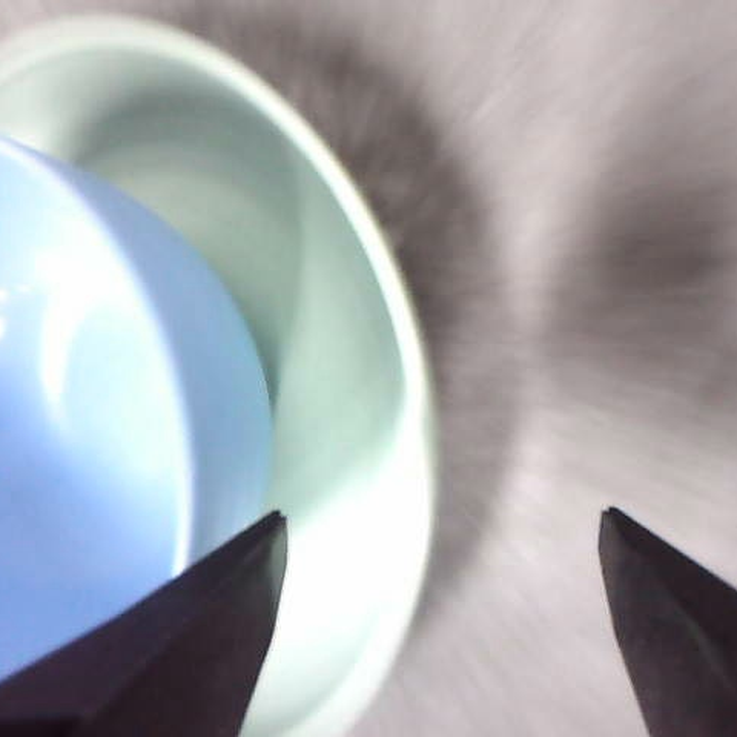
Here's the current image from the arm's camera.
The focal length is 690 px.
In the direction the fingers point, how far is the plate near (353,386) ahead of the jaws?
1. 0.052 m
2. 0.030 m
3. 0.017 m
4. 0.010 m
1
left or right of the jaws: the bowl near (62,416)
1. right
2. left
2
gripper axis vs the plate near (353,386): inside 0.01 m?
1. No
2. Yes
1
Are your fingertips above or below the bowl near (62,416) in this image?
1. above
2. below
2
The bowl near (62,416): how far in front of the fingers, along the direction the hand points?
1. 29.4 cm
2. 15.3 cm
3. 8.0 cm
3
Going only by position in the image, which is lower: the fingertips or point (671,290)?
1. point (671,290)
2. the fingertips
2
